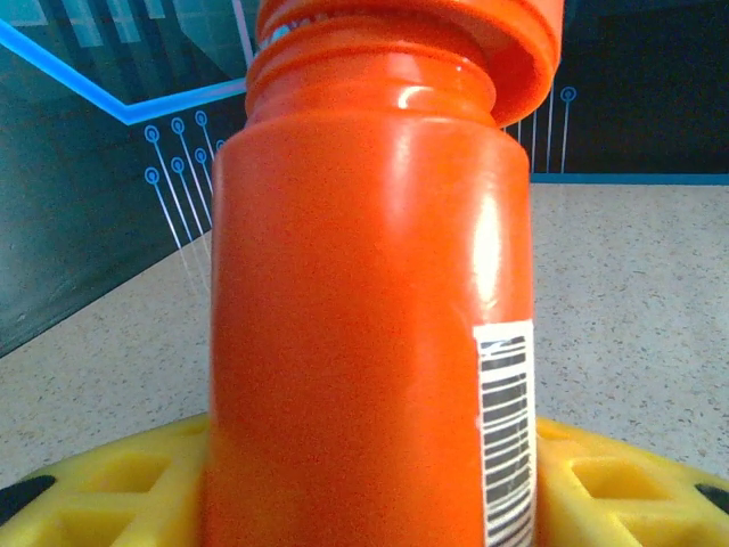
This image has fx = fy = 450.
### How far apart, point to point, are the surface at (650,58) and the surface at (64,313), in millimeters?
647

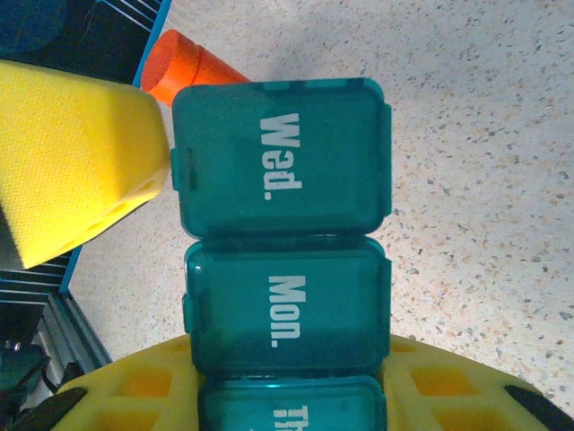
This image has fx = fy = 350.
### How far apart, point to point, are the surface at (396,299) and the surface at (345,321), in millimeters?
150

